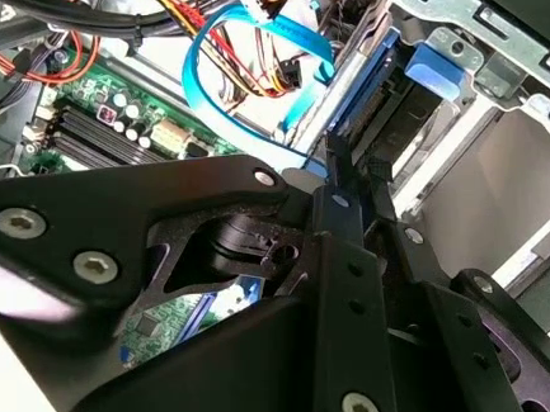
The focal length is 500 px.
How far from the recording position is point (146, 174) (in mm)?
98

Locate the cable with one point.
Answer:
[191, 79]

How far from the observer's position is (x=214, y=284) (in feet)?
0.377

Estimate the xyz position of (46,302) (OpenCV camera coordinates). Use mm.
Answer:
(-29, 12, 67)

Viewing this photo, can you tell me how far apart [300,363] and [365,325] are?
12 mm

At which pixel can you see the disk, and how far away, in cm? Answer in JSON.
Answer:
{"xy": [370, 88], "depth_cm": 15.8}

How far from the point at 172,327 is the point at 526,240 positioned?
1.058ft

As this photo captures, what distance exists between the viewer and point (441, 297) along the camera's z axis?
0.096 meters

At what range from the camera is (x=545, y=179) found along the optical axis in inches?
7.57

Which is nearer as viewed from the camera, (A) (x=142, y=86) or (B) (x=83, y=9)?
(B) (x=83, y=9)

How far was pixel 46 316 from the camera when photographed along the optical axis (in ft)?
0.225

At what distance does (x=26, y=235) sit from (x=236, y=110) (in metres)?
0.255

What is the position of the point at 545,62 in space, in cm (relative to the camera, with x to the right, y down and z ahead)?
(7.2, -3.8, 12.8)

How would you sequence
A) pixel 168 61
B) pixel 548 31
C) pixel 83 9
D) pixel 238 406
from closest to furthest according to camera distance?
1. pixel 238 406
2. pixel 548 31
3. pixel 83 9
4. pixel 168 61

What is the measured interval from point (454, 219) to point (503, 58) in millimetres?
143

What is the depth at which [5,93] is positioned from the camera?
34.5 centimetres

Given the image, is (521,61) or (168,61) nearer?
(521,61)

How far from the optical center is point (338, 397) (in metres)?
0.064

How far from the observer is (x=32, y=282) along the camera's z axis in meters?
0.067
